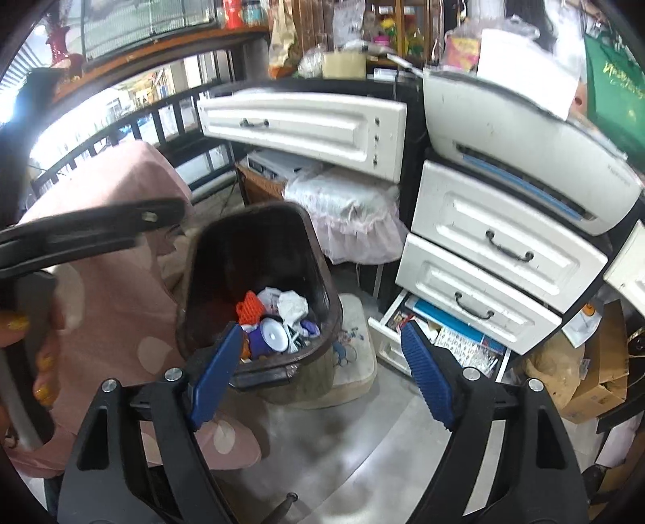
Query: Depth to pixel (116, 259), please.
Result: Approximately 19.0 cm
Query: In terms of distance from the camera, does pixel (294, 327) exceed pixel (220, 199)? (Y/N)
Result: N
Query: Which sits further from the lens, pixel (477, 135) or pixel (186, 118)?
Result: Pixel (186, 118)
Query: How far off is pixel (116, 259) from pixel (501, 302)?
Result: Approximately 66.7 cm
